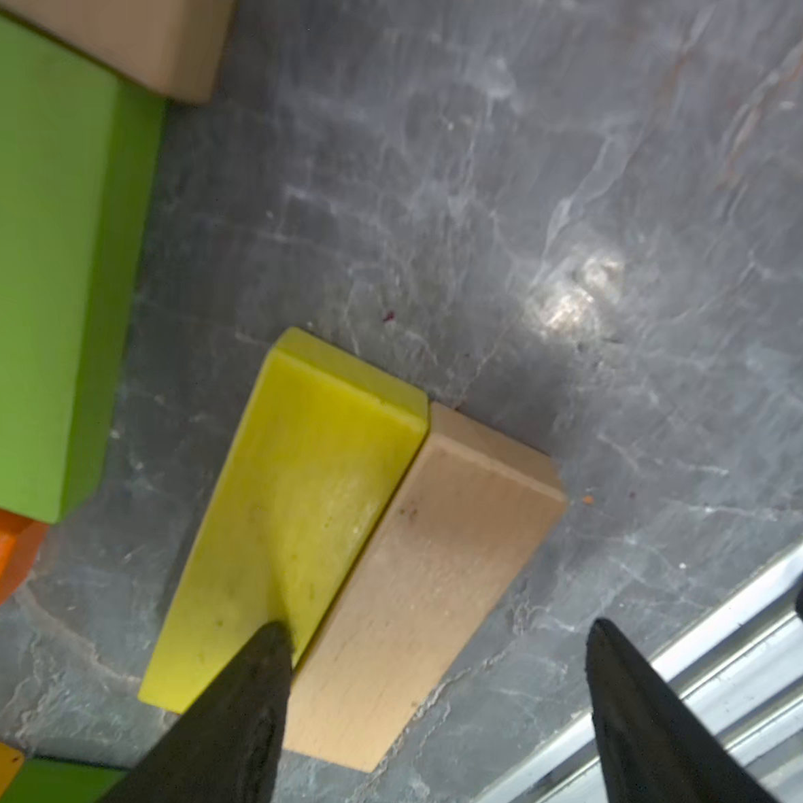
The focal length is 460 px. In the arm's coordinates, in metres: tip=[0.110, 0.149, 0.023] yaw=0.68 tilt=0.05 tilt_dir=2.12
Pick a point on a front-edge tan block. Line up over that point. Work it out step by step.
Front-edge tan block: at (457, 521)
Spot straight below the gripper: (443, 643)
Gap right in the image ≈ 0.003 m
Gap up in the image ≈ 0.029 m
Image right, in the arm's axes = (cos(yaw), sin(yaw)) = (cos(0.68), sin(0.68)) = (0.778, 0.629)
Image up, in the arm's axes = (-sin(yaw), cos(yaw)) = (-0.629, 0.778)
Move = gap right × image right + gap up × image up = 0.003 × (0.778, 0.629) + 0.029 × (-0.629, 0.778) = (-0.016, 0.024) m
Goal = tip + move = (0.110, 0.149) + (-0.016, 0.024) = (0.094, 0.173) m
Length of the move = √((-0.016)² + 0.024²) = 0.029 m
Already lined up (within 0.02 m)? 0.029 ≥ 0.02, so no
